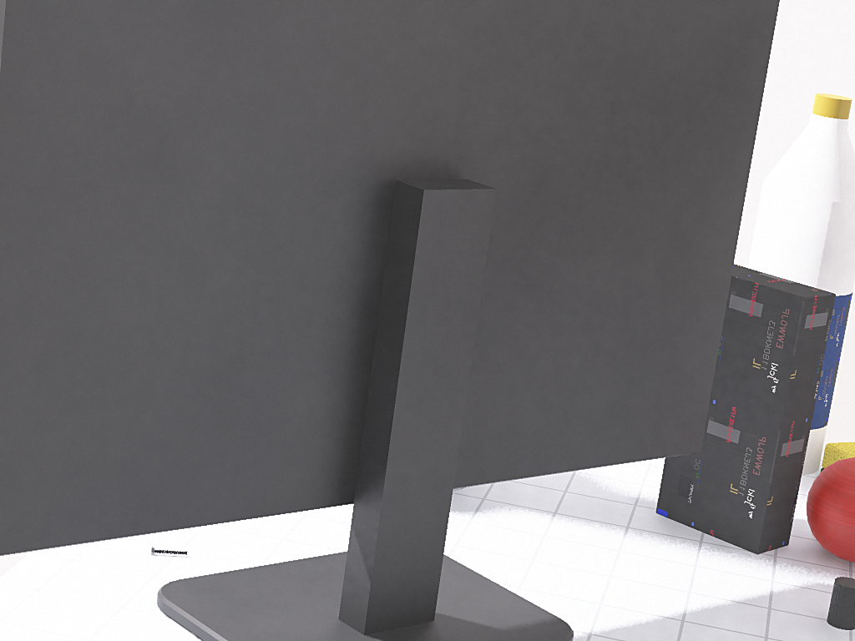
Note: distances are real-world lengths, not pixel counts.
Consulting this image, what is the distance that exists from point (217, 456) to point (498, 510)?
0.398 m

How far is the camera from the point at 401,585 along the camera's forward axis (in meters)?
1.168

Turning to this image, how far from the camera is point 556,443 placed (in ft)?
4.143

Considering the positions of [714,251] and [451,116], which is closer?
[451,116]

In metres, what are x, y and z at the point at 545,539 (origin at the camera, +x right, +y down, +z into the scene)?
(0.084, 0.156, 1.393)

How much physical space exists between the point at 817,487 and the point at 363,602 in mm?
421

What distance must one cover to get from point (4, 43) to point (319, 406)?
297 mm

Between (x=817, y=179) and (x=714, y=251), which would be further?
(x=817, y=179)

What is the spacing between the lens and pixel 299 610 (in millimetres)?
1182

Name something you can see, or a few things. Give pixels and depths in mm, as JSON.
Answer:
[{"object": "box", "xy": [754, 416], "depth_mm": 1412}]

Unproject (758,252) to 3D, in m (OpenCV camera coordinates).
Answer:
(0.272, -0.056, 1.606)

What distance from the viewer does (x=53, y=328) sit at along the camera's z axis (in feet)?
3.263

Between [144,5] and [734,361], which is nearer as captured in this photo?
[144,5]

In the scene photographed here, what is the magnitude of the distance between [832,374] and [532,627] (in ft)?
1.686

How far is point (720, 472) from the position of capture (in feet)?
4.713

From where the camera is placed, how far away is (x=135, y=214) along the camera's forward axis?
1.008m

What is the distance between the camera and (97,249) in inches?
39.32

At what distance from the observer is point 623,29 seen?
1200mm
